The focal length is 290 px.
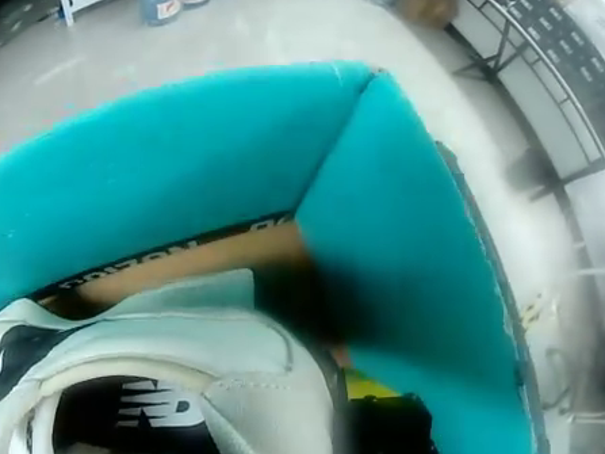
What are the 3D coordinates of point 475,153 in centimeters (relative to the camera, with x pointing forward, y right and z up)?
(151.2, 106.1, 49.0)

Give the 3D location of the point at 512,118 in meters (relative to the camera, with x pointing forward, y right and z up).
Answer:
(1.848, 1.755, 1.006)

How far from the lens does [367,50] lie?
1.576 meters

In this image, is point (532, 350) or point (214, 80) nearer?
point (214, 80)

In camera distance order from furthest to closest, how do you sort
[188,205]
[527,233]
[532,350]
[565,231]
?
1. [565,231]
2. [527,233]
3. [532,350]
4. [188,205]

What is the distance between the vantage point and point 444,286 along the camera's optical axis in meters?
0.096

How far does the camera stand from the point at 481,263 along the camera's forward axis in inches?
3.08

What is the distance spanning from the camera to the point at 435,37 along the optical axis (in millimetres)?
1948

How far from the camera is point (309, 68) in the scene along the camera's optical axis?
0.280ft

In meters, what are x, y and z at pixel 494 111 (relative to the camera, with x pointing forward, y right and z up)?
(1.778, 1.492, 0.980)

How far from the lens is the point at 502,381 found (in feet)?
0.239

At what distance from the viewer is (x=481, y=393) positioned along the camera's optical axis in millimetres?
83

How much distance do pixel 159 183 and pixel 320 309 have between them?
147 millimetres

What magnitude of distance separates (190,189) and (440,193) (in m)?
0.103

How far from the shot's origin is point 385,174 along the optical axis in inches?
4.34

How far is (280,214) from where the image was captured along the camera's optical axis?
20.2 centimetres

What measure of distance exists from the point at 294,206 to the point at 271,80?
0.400ft

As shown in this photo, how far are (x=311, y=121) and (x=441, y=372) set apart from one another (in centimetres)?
12.1

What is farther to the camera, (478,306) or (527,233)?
(527,233)

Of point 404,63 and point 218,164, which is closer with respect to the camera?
point 218,164

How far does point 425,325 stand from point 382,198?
0.058m

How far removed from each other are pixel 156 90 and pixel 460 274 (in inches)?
4.49

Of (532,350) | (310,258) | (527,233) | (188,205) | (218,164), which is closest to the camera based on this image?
(218,164)
